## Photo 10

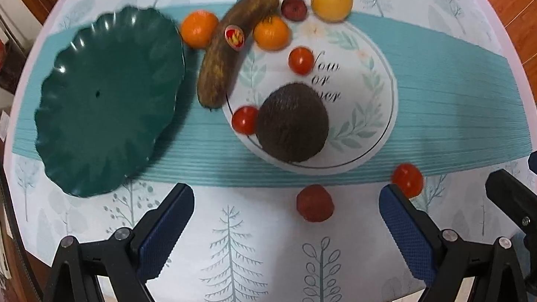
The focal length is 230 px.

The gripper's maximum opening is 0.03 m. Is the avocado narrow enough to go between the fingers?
No.
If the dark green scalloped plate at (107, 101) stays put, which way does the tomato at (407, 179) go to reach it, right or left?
Left.
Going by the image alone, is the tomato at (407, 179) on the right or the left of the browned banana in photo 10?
Right.
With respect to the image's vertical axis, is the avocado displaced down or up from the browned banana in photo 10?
Down.
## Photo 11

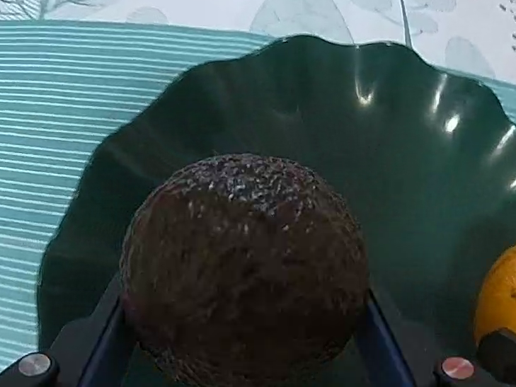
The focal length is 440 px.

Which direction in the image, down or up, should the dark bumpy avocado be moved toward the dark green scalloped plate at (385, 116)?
Up.
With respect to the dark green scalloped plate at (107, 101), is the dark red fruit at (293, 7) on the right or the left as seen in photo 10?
Right.
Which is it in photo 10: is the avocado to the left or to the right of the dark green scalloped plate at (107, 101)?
Right.
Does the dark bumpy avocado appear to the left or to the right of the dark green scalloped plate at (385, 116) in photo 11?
Left.
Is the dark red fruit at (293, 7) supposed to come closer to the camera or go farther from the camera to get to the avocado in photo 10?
Closer.
